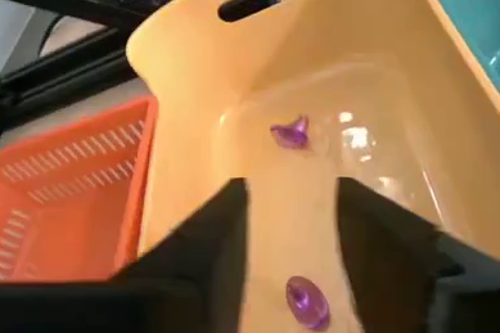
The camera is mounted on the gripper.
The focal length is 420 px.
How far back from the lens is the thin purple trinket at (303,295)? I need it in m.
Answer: about 0.177 meters
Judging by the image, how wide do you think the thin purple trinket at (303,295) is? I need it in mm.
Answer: about 15 millimeters
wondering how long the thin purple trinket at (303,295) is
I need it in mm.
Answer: about 24 millimeters
